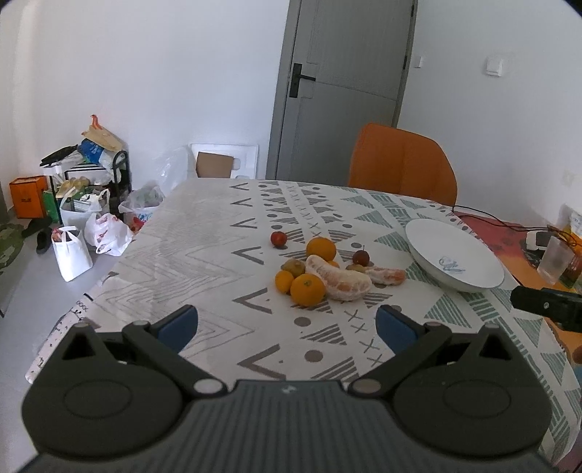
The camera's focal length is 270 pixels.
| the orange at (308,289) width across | 3.9 centimeters |
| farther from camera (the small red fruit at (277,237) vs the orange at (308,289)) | The small red fruit |
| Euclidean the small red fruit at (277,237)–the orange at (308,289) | 11.7 centimeters |
